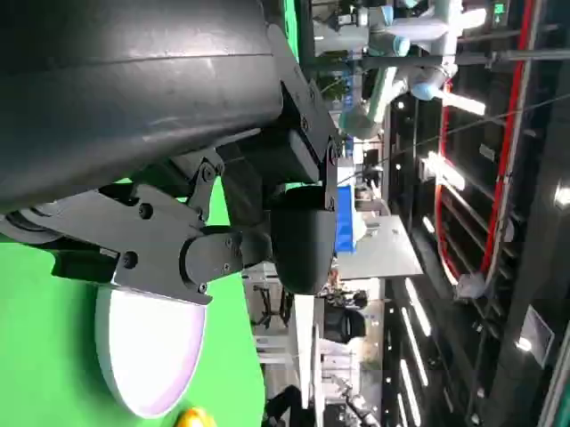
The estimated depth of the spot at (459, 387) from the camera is 5.3 m.
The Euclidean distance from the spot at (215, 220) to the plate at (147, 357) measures 0.3 m.
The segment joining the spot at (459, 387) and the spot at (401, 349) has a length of 1.0 m.
